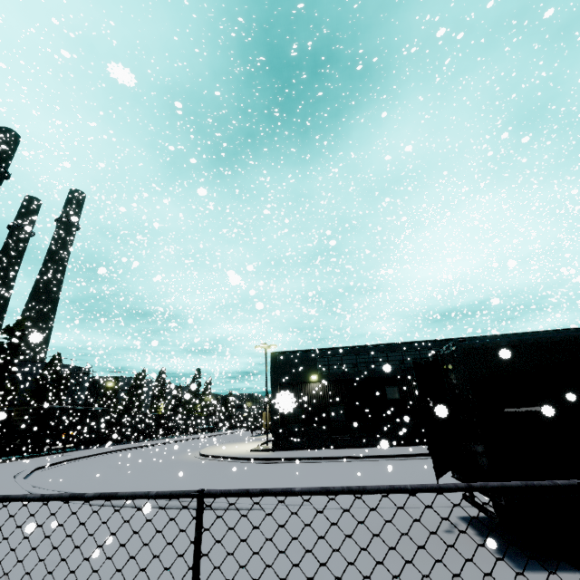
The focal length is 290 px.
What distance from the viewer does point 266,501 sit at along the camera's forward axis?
8992mm

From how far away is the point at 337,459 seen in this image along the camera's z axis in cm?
1847

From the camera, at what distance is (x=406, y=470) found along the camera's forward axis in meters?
14.3

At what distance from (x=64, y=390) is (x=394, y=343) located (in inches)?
2122

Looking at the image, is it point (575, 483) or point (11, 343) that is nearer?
point (575, 483)

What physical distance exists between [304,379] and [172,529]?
18633 mm

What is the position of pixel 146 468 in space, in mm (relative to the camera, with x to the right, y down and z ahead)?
(-9604, 11968, 19391)

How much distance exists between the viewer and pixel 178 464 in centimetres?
2078

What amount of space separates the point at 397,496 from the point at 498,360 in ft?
23.4

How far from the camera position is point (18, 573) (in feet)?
17.2

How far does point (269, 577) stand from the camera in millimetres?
4668

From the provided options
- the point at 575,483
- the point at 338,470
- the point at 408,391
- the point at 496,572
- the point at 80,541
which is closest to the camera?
the point at 575,483

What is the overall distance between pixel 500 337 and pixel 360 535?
16.7 ft

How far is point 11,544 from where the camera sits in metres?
6.64

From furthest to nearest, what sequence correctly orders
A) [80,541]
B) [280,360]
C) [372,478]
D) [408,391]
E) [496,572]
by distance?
1. [280,360]
2. [408,391]
3. [372,478]
4. [80,541]
5. [496,572]

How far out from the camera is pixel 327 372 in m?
25.2

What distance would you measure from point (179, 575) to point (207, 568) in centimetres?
45

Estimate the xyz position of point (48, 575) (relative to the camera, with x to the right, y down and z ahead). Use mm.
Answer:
(-4239, 5018, 5090)

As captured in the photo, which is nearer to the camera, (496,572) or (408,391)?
(496,572)

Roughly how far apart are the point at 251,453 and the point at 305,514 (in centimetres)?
1679

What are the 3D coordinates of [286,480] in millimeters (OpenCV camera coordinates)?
(-146, 8788, 13359)

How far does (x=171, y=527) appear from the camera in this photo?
7.16 meters

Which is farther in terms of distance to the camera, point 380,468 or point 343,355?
point 343,355
